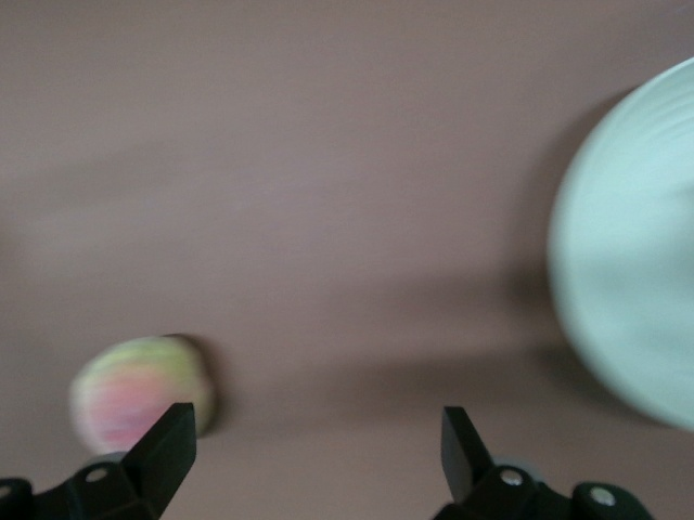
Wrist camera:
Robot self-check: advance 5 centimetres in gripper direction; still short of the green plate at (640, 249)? yes
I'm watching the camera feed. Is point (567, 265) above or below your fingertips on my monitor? above
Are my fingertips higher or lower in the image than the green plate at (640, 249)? lower
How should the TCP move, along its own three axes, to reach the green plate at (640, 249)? right by 19.5 centimetres, then up by 5.5 centimetres, then forward by 10.4 centimetres
